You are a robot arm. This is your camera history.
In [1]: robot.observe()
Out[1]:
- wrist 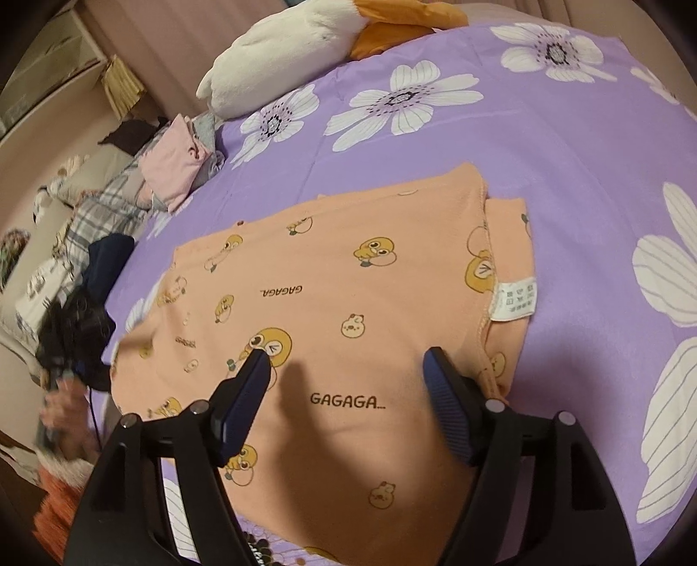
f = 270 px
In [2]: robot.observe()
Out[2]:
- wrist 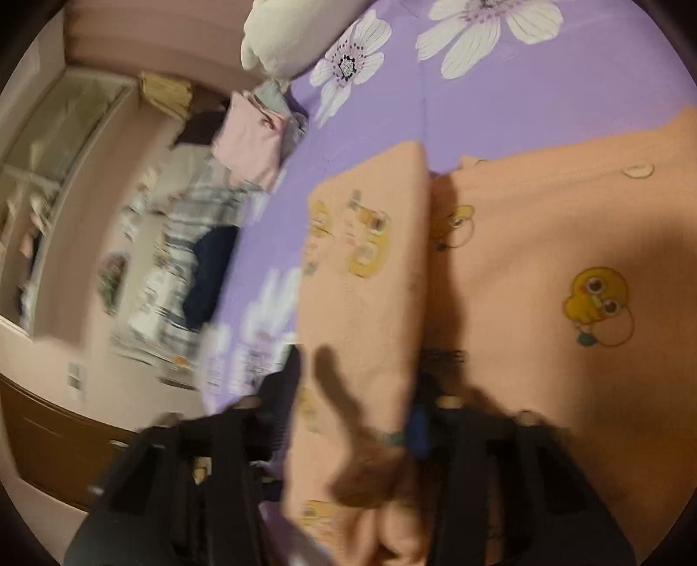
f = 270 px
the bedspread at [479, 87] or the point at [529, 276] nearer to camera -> the point at [529, 276]
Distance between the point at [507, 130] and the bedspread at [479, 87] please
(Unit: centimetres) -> 5.9 centimeters
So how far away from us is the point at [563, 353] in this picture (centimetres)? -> 7.1 centimeters
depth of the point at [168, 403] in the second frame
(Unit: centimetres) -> 116.8 centimeters
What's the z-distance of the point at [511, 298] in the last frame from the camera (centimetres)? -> 9.5 centimeters
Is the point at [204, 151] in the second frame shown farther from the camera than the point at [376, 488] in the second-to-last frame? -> yes
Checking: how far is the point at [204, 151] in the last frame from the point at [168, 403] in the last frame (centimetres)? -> 141.1 centimeters
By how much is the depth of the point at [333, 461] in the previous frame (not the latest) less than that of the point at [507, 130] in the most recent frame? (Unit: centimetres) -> 2.1 centimeters
